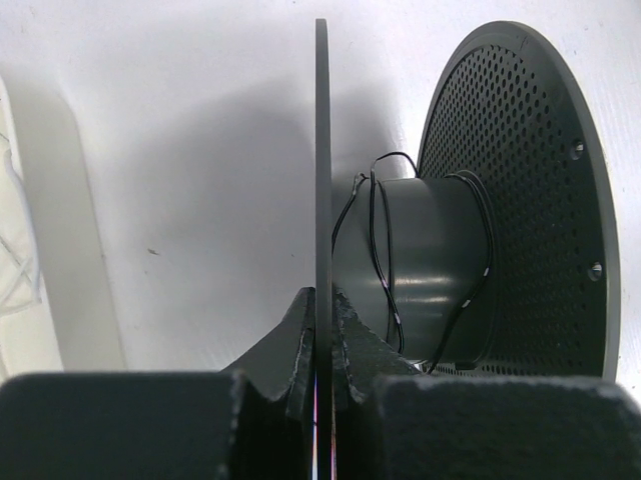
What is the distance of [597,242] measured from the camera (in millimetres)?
106

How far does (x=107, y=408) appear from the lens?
0.03 metres

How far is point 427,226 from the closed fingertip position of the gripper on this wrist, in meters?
0.04

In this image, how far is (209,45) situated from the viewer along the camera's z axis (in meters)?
0.27

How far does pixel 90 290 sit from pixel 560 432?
26.0cm

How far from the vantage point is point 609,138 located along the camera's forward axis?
31.0 centimetres

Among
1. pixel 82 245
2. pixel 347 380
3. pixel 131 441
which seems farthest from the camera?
pixel 82 245

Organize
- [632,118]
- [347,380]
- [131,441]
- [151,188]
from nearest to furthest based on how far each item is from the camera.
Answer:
1. [131,441]
2. [347,380]
3. [151,188]
4. [632,118]

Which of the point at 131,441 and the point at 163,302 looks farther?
the point at 163,302

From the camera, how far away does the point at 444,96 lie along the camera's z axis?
7.92 inches

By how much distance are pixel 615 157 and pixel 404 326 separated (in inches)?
10.25

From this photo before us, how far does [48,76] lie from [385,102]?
0.21m

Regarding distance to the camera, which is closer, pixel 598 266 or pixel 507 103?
pixel 598 266

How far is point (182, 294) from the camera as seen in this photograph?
0.28 metres

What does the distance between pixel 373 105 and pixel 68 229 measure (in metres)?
0.19

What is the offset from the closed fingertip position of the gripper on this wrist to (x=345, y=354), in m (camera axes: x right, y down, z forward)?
(0.002, 0.003, -0.062)

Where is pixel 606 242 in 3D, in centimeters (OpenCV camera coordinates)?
(7.0, 0.1, 10.4)

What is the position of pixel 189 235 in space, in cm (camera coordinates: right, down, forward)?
(-8.3, -0.3, 28.0)

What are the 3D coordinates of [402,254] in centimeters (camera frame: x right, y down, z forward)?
(2.9, 0.5, 15.3)

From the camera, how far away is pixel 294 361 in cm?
8.3

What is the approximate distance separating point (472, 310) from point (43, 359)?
0.26 metres

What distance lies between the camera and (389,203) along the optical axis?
0.16 meters

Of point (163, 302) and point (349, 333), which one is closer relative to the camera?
point (349, 333)

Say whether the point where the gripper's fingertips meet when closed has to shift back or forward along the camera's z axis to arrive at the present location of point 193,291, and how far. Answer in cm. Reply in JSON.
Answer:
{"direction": "forward", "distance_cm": 13.5}

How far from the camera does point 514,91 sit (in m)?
0.14

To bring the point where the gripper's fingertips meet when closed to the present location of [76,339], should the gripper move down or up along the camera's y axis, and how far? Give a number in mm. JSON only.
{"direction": "down", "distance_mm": 30}

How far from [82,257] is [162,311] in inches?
2.46
